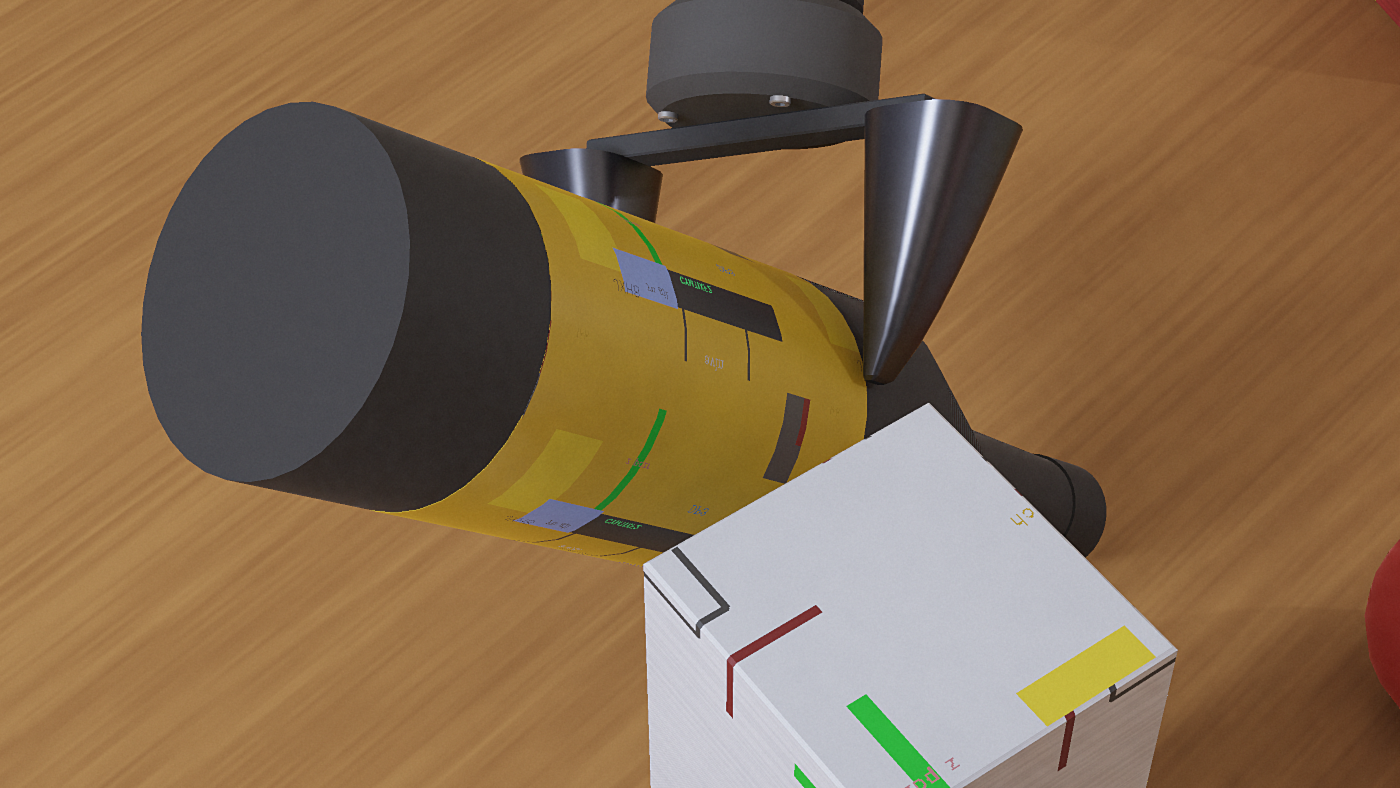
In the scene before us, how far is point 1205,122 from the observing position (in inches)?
34.70

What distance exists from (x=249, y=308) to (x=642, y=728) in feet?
0.804

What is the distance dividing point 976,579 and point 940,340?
1.012ft

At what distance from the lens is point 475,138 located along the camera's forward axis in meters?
0.878

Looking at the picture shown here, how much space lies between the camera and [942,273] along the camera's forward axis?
60.3cm

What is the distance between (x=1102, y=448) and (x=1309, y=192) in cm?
13.3

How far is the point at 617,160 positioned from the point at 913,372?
95 millimetres

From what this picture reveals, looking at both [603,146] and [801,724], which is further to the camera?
[603,146]

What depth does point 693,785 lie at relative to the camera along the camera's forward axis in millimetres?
555

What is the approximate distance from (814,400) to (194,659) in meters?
0.236

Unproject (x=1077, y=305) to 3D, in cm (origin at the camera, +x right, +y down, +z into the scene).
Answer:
(11.8, -2.8, 82.8)

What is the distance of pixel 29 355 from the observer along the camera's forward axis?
81.6 cm

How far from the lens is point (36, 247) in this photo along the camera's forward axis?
2.775 feet

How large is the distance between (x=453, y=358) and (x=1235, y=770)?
0.307 metres

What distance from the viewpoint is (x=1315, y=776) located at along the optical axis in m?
0.715

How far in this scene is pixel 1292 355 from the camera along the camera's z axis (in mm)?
814

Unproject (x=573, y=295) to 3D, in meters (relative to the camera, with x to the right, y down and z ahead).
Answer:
(-0.025, -0.020, 0.530)

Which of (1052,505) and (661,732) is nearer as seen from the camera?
(661,732)

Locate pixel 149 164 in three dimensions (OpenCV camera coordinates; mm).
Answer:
(-181, -76, 870)

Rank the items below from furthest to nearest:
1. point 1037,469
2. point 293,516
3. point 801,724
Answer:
point 293,516 > point 1037,469 > point 801,724

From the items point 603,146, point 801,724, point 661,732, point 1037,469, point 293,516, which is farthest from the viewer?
point 293,516

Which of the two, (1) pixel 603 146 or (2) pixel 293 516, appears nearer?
(1) pixel 603 146

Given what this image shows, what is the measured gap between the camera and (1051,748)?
499mm
